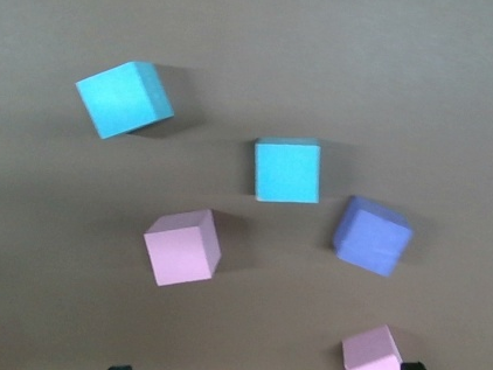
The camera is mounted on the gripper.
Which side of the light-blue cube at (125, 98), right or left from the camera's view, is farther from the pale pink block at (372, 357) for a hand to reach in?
Left.
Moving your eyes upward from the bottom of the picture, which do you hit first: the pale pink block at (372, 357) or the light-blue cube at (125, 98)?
The pale pink block.
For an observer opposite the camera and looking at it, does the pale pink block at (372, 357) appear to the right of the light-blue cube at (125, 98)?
No.
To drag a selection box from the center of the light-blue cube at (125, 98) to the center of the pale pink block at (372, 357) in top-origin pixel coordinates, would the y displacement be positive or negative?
Positive.
